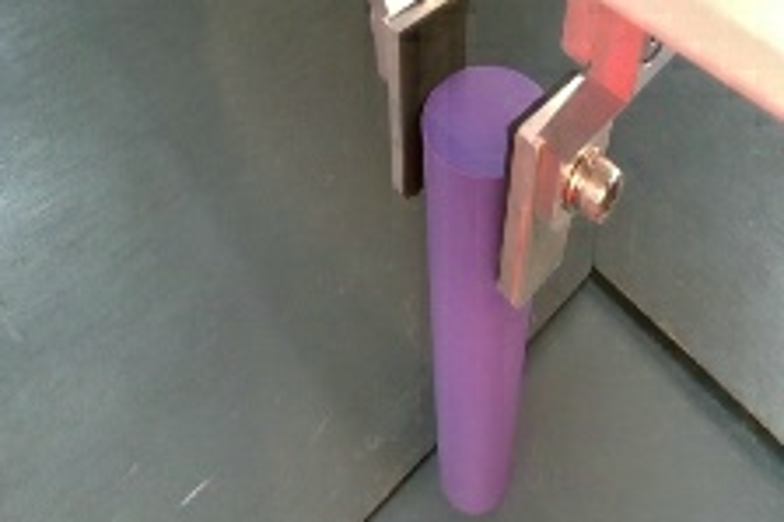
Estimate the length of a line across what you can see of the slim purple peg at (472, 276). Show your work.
Real size ~ 14.7 cm
Edges: (459, 509), (484, 68)
Size in the image = sqrt((484 - 459)**2 + (509 - 68)**2) = 442 px
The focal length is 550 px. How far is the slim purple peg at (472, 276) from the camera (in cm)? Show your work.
Depth = focal length * real size / size in the image = 550 * 14.7 / 442 = 18.3 cm
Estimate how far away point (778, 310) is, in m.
0.249
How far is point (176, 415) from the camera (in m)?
0.199
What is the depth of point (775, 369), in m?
0.248
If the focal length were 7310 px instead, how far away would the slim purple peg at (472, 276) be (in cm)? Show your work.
Depth = focal length * real size / size in the image = 7310 * 14.7 / 442 = 243.1 cm
